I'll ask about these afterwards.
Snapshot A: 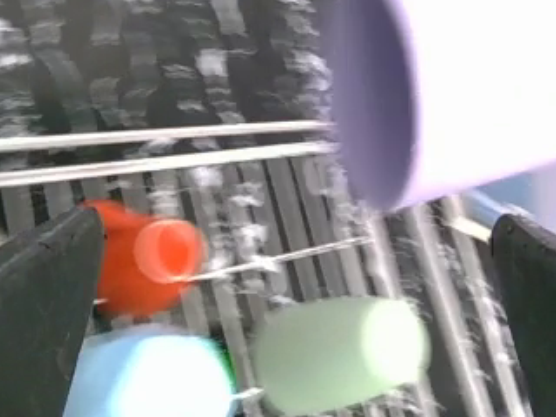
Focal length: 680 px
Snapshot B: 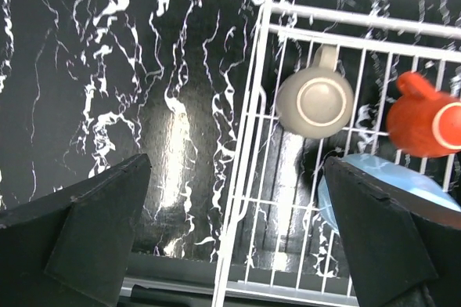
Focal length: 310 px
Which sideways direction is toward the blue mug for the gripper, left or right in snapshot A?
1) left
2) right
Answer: 1
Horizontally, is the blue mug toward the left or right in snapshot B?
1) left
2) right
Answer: 2
